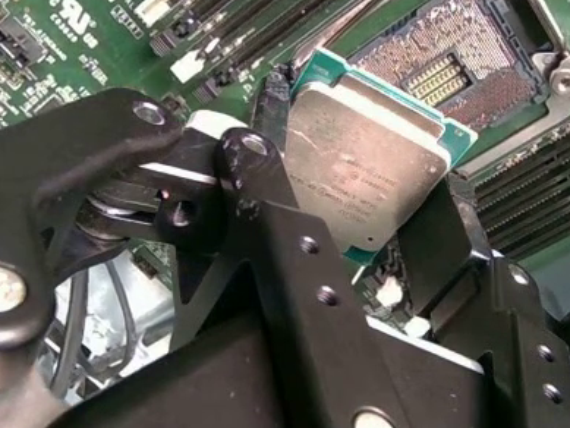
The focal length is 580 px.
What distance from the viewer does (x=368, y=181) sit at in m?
0.147

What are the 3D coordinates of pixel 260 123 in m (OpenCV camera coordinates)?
(-0.006, -0.021, 0.134)

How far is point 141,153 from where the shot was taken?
10.2cm

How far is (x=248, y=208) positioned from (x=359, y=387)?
39mm

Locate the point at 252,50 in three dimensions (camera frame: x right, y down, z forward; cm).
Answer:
(-1.1, -5.6, 19.6)

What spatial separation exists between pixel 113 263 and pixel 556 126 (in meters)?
0.198

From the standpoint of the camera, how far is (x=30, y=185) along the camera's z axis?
0.264 ft

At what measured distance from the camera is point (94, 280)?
11.02 inches

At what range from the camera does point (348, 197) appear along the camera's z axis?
0.492 feet

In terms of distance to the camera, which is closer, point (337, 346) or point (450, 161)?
point (337, 346)

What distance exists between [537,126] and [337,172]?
3.78 inches

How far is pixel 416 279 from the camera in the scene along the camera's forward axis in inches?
5.45

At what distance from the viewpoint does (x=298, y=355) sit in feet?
0.233

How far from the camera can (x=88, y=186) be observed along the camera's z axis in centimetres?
9.2

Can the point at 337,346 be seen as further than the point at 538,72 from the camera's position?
No

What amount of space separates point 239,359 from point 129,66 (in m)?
0.159

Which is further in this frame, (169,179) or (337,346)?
(169,179)

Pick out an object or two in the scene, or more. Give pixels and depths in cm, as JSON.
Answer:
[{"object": "cpu", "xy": [365, 166], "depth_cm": 14.5}]
